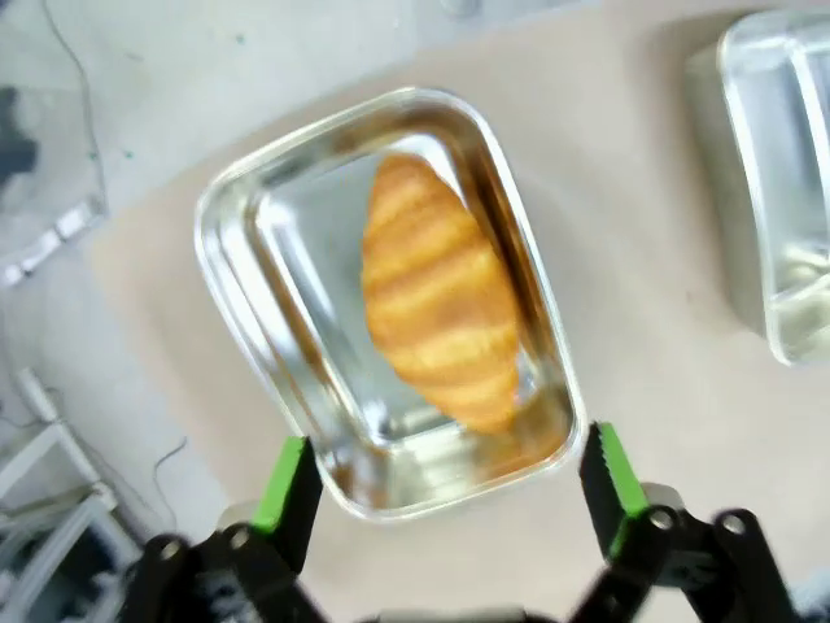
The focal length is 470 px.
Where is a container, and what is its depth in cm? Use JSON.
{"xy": [280, 221], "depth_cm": 22.5}
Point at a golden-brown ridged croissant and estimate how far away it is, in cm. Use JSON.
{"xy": [442, 312], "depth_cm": 18.5}
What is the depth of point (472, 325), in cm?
18.6
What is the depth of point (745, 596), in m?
0.06
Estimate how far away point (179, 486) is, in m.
1.33
